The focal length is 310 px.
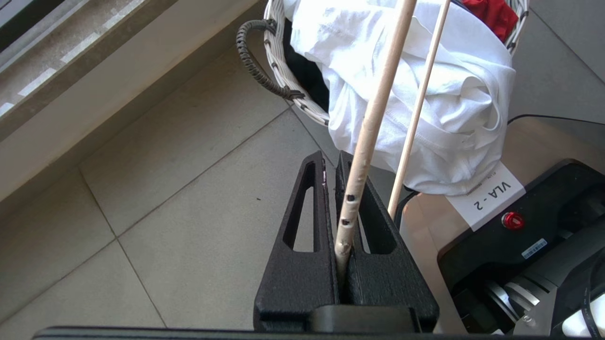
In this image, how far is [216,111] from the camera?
0.859 metres

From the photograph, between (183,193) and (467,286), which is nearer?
(467,286)

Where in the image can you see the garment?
(426, 95)

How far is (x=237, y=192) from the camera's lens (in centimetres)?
84.7

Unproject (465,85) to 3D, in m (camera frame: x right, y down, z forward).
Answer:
(0.206, -0.113, 0.389)

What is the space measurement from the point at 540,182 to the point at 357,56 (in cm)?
36.0

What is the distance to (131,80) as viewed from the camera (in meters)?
0.761

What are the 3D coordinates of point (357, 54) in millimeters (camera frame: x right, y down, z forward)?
(74, -164, 422)

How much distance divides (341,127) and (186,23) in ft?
1.656

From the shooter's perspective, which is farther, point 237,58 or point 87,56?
point 237,58

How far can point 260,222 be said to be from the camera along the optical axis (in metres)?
0.837

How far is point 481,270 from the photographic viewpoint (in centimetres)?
51.5

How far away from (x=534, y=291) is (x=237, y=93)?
0.763 m

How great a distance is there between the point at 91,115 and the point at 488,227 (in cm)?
92.2

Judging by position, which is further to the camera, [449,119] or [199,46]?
[199,46]

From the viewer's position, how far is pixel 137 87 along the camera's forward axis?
2.620 ft

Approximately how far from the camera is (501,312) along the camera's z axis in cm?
52.7

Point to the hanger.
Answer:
[375,118]

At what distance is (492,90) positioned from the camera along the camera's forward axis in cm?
40.3
